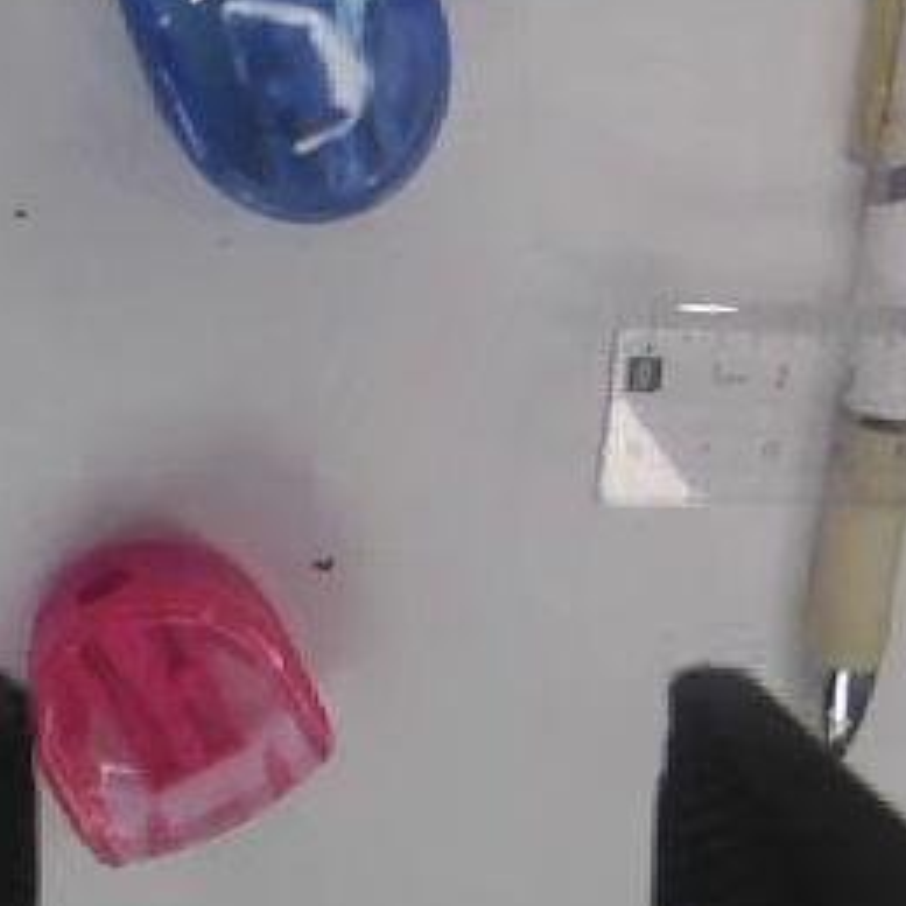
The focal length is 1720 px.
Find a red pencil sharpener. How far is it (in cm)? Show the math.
Pixel: (180, 701)
Opposite edges: (92, 551), (229, 826)
Apparent size = sqrt((229 - 92)**2 + (826 - 551)**2) = 307 px
Real size ~ 4.1 cm
Depth = focal length * real size / apparent size = 1720 * 4.1 / 307 = 23.0 cm
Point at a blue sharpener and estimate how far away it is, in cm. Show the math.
Pixel: (292, 33)
Opposite edges: (152, 95), (437, 0)
Apparent size = sqrt((437 - 152)**2 + (95 - 0)**2) = 300 px
Real size ~ 3.6 cm
Depth = focal length * real size / apparent size = 1720 * 3.6 / 300 = 20.6 cm
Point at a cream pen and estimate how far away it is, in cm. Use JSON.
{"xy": [897, 187], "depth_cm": 23.4}
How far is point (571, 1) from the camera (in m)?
0.23
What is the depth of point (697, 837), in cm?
11.0
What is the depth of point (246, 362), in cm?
23.2
